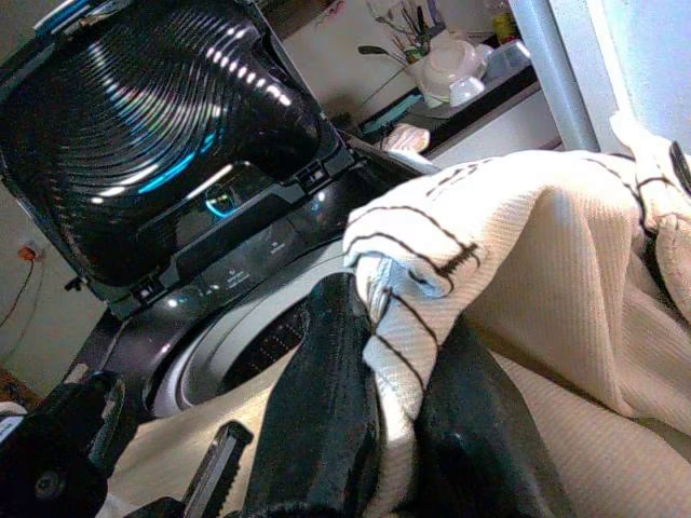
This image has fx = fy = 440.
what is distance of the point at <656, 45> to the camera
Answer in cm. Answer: 20.1 centimetres.
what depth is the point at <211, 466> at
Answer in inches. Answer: 6.8 inches.
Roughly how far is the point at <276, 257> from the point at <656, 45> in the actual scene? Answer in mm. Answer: 575 millimetres.
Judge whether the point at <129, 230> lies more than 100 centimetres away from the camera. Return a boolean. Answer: False
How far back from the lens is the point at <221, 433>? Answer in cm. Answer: 18.2 centimetres.
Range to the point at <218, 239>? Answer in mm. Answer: 701 millimetres.
